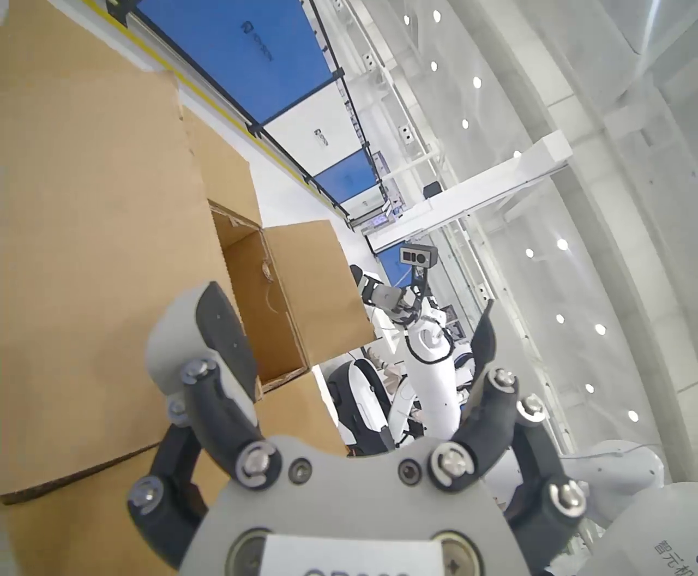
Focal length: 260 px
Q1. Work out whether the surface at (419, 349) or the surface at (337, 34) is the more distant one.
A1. surface at (337, 34)

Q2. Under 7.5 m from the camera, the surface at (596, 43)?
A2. Yes.

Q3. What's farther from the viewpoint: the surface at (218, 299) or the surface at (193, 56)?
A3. surface at (193, 56)

